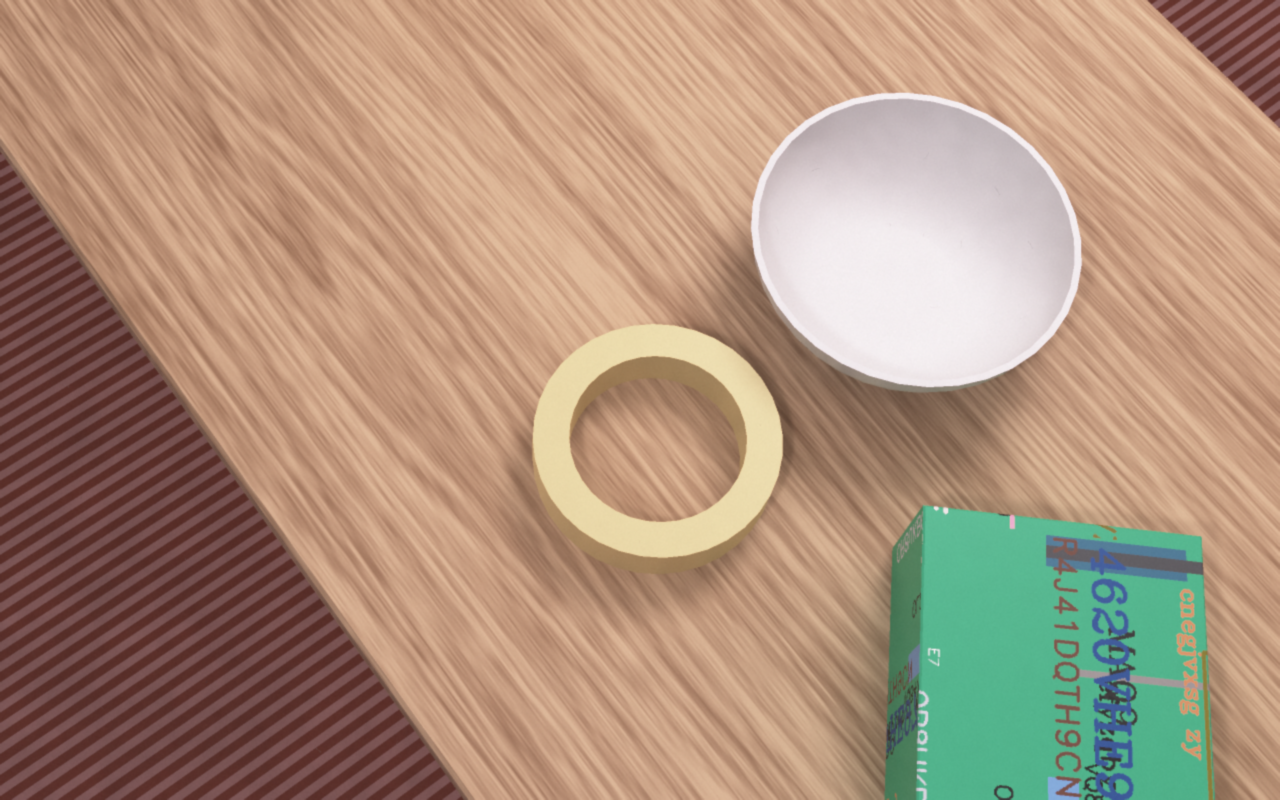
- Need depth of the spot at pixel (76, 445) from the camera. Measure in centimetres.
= 130.2
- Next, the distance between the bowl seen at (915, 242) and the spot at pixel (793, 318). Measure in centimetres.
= 10.3
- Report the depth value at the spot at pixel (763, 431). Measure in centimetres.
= 66.8
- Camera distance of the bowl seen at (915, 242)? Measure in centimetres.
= 73.2
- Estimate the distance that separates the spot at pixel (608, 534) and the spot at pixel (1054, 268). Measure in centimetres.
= 23.5
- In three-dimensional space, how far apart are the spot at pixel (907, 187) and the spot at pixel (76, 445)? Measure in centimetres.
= 83.4
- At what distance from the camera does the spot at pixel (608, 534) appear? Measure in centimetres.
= 64.5
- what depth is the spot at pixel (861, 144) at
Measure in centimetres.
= 72.5
